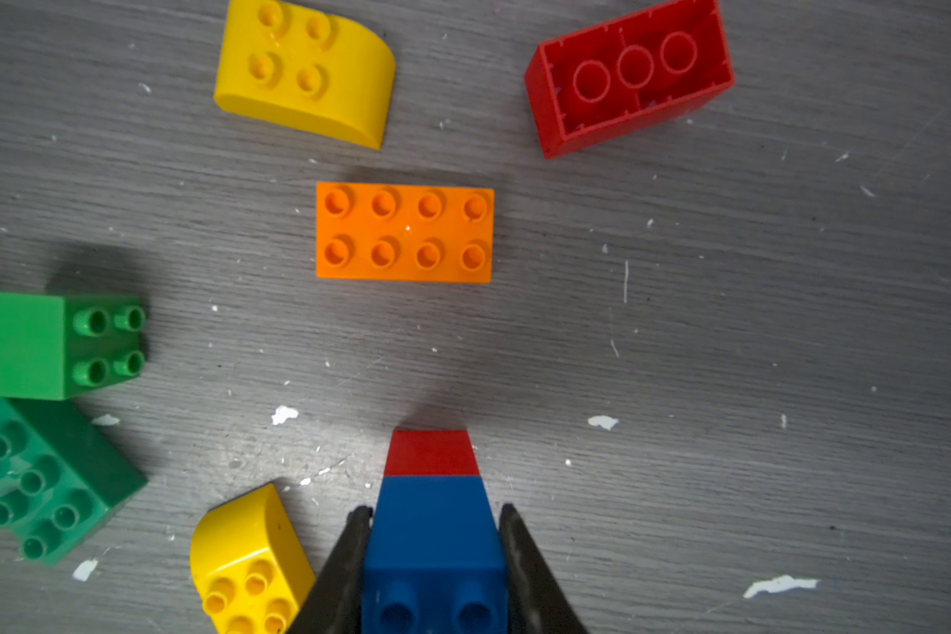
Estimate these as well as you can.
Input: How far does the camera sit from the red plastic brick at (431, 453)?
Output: 12.4 centimetres
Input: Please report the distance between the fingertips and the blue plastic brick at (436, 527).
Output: 1.1 centimetres
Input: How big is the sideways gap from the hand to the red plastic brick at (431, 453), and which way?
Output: left 0.3 centimetres
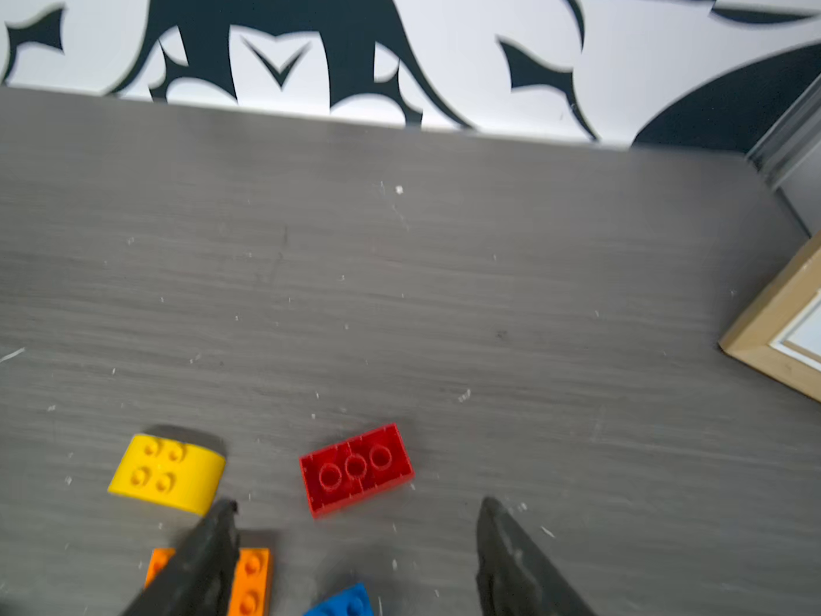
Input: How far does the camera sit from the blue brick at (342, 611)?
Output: 18.8 centimetres
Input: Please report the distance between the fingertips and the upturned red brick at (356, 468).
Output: 14.3 centimetres
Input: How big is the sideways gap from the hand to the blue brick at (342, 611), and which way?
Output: left 1.0 centimetres
